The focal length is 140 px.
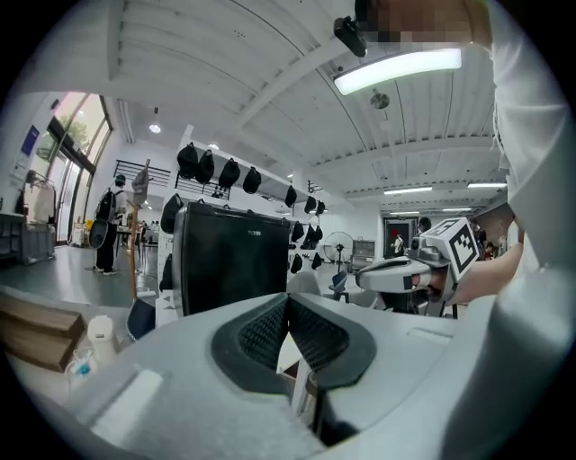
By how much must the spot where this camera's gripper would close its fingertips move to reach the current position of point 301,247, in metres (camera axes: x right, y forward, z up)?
(0.215, 2.020, -0.255)

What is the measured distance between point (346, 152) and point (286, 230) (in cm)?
266.2

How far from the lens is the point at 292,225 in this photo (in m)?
1.832

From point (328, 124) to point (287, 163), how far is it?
1.051 m

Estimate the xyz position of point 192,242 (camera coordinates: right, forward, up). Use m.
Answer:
(-0.243, 0.307, -0.036)

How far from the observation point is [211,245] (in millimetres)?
344

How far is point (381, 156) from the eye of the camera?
80.20 inches

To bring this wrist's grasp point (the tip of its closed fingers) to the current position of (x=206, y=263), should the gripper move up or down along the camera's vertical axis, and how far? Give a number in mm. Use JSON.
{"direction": "down", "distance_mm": 44}

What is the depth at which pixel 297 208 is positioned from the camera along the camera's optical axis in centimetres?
267.4

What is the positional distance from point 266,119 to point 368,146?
187.4 cm

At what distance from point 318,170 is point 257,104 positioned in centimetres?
199.2

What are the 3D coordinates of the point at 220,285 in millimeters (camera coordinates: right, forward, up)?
(-195, 358, -168)

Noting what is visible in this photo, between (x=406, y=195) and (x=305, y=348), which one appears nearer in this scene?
(x=305, y=348)

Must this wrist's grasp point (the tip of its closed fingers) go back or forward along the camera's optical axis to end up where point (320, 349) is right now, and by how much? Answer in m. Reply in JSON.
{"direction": "back", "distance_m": 0.045}

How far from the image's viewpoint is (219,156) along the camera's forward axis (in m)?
1.025

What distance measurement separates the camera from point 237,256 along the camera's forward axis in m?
0.403

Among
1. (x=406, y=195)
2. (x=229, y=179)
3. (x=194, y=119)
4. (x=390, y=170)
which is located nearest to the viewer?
(x=229, y=179)

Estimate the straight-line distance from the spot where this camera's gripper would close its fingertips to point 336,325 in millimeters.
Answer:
55

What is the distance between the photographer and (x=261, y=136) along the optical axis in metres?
1.949

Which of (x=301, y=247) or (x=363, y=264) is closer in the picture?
(x=301, y=247)

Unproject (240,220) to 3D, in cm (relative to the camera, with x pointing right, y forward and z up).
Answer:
(-14.5, 41.4, 2.4)

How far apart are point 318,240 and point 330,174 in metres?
2.182

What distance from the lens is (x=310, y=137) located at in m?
2.091

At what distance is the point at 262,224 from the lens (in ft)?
1.580

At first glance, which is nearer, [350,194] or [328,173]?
[328,173]

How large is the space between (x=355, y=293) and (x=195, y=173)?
1.844m

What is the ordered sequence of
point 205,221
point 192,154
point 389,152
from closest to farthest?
1. point 205,221
2. point 192,154
3. point 389,152
